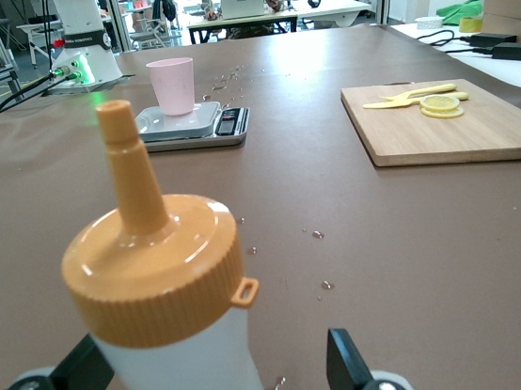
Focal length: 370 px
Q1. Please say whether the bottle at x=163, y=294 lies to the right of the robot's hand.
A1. no

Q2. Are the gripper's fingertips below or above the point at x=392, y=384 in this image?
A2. above

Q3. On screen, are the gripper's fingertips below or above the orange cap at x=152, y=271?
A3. below

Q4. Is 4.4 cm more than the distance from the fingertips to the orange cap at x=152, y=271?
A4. no

